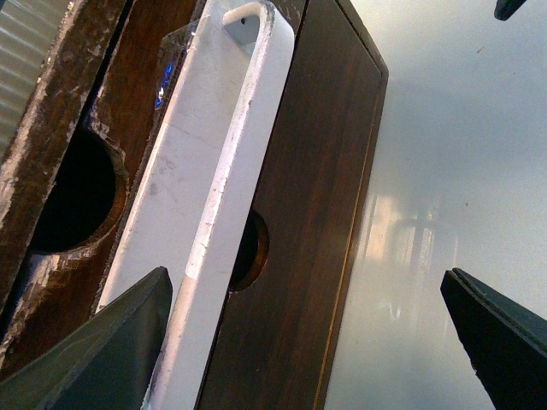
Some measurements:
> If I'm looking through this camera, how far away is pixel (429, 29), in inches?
The camera is 10.9 in from pixel (429, 29).
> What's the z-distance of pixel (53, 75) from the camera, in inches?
I'd say 3.7 in.
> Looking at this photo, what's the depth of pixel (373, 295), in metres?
The camera is 0.236 m from pixel (373, 295).
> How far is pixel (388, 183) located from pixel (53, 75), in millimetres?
220 mm or so.
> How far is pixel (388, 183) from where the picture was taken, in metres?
Around 0.256 m.
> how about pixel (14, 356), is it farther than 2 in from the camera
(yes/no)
Yes
